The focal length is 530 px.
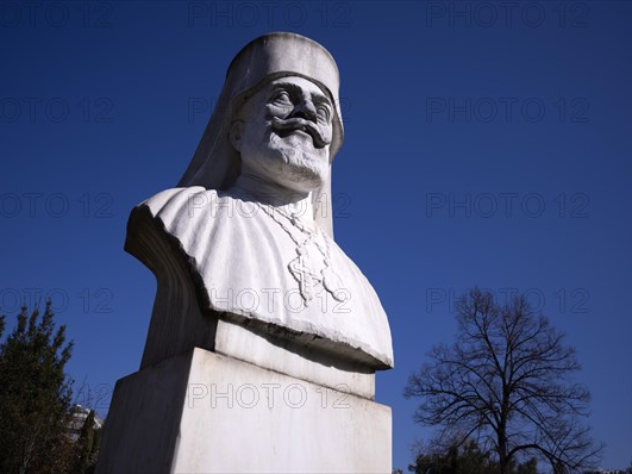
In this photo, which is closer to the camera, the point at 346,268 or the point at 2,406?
the point at 346,268

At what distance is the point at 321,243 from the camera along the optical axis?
121 inches

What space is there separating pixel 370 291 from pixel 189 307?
119cm

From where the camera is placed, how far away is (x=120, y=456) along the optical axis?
90.7 inches

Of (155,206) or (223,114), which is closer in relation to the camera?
(155,206)

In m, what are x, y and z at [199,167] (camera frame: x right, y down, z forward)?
(-0.74, -0.44, 3.35)

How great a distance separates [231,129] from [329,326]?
1.53 m

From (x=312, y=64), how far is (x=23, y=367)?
16.0 metres

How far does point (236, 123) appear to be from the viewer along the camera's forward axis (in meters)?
3.37

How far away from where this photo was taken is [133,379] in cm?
249

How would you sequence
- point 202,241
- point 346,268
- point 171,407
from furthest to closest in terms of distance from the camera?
point 346,268 > point 202,241 > point 171,407

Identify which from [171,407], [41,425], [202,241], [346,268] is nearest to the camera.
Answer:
[171,407]

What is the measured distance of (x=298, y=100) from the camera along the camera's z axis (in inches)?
125

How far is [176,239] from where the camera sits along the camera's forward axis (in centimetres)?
242

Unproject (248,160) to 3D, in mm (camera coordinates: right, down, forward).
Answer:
(-405, -457, 3164)

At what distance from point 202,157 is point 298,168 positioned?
2.43ft

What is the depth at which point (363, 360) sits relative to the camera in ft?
8.95

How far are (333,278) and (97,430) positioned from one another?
23.4 metres

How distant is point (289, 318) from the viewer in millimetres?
2395

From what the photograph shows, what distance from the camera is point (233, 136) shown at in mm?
3365

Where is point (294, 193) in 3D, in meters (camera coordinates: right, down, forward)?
(-0.13, -0.26, 3.21)

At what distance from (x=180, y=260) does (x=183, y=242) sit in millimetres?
83
